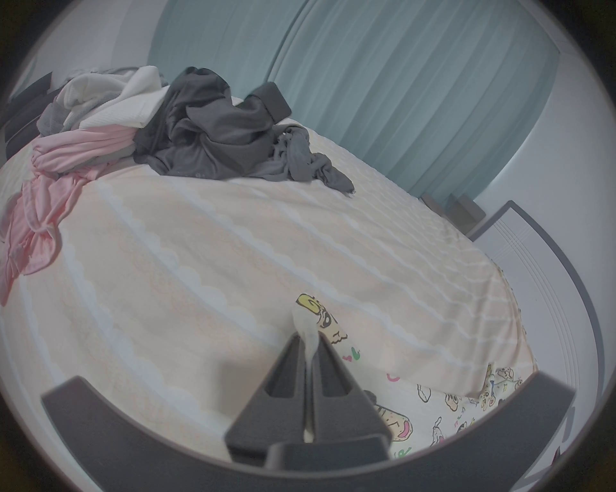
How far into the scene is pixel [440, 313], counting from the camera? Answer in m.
0.241m.
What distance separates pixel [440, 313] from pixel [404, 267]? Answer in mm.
114mm.
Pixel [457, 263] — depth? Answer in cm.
44.4cm.
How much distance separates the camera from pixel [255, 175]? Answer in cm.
25.3cm.
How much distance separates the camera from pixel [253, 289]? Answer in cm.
14.3cm.
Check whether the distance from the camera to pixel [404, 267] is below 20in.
Yes.
